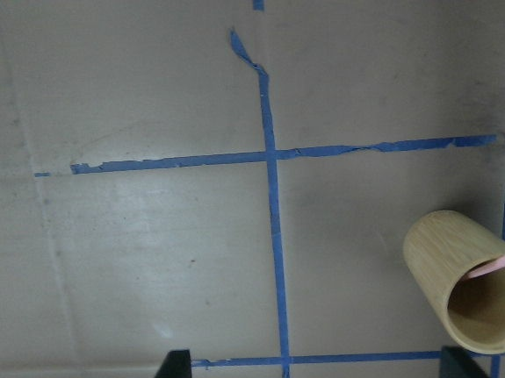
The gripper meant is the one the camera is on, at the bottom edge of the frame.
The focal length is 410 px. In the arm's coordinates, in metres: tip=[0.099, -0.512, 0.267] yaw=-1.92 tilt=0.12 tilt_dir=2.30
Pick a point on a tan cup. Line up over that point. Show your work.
Tan cup: pixel (493, 311)
Spot straight below the gripper: (310, 215)
Offset right in the picture ≈ 0.157 m
Offset up in the picture ≈ -0.068 m
Picture right, in the arm's axes = (cos(yaw), sin(yaw)) = (cos(-1.92), sin(-1.92)) = (-0.342, -0.940)
Picture up, in the arm's axes = (-sin(yaw), cos(yaw)) = (0.940, -0.342)
Move = offset right × picture right + offset up × picture up = 0.157 × (-0.342, -0.940) + (-0.068) × (0.940, -0.342) = (-0.118, -0.124) m
New position = tip + move = (0.099, -0.512) + (-0.118, -0.124) = (-0.019, -0.636) m
Length of the move = √((-0.118)² + (-0.124)²) = 0.171 m
Lined up to begin with (within 0.02 m)? 0.171 ≥ 0.02, so no
